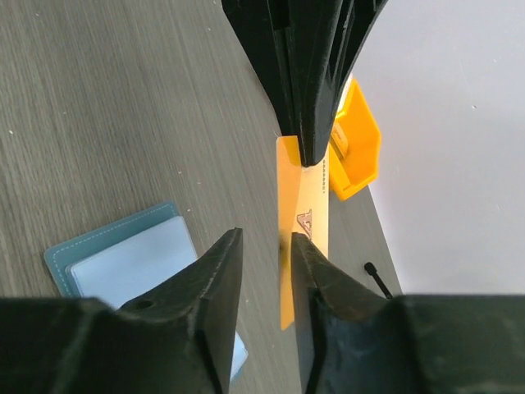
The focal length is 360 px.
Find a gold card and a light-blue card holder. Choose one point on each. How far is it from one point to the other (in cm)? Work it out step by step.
Gold card: at (303, 182), depth: about 15.8 cm
Light-blue card holder: at (115, 263), depth: about 22.5 cm
Difference across the image: about 12.3 cm
Depth difference = 22.5 - 15.8 = 6.7 cm
Straight-line distance = sqrt(difference across the image^2 + depth difference^2) = sqrt(12.3^2 + 6.7^2) = 14.0 cm
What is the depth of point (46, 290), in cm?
20.2
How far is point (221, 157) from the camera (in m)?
0.370
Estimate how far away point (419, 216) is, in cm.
73.3
